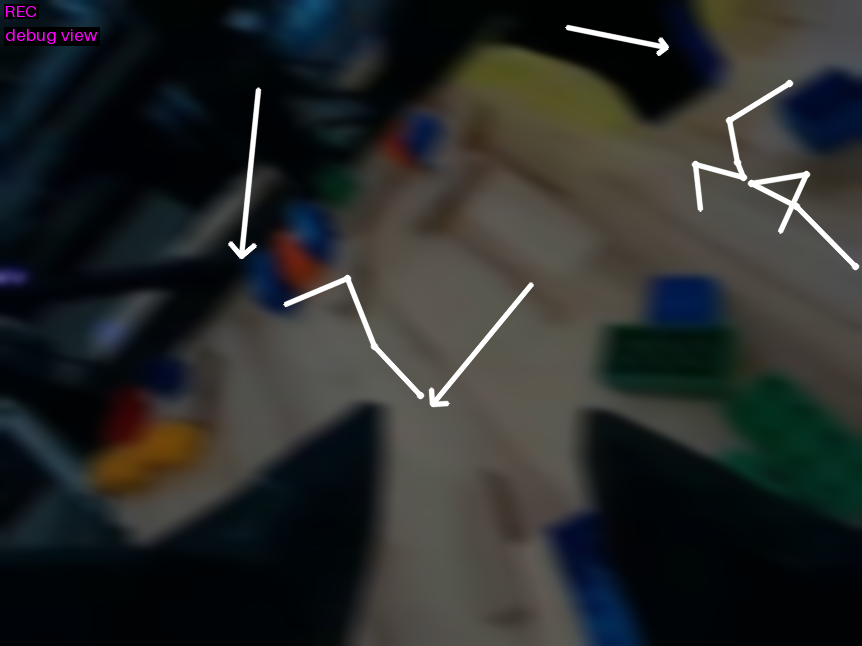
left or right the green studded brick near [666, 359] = right
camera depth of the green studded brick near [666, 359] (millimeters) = 303
